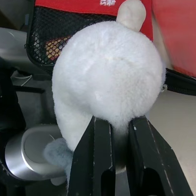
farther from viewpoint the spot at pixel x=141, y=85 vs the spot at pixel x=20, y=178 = spot at pixel x=20, y=178
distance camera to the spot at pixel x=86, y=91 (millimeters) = 84
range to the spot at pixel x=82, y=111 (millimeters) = 92
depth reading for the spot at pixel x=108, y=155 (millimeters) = 64
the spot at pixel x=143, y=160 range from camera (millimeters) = 65
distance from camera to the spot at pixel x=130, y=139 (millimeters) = 74
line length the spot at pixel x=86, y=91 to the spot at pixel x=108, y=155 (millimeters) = 30
